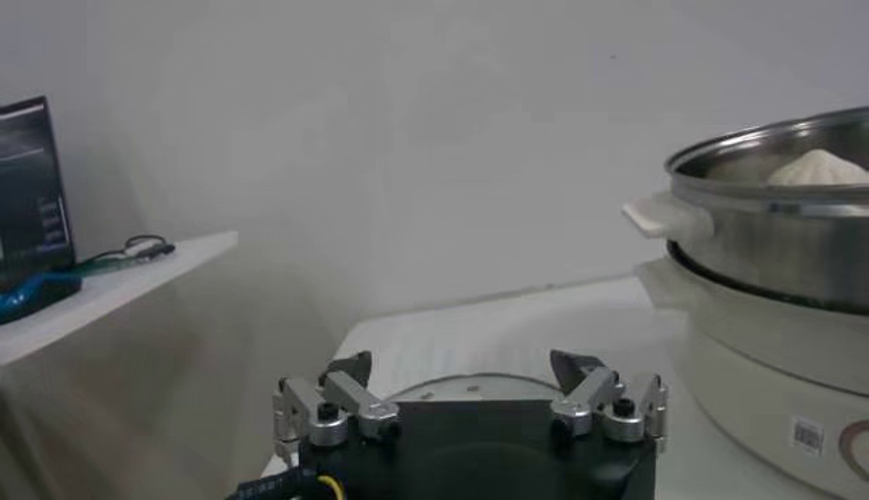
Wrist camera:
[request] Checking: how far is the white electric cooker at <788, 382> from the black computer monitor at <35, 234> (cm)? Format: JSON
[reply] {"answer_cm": 92.5}
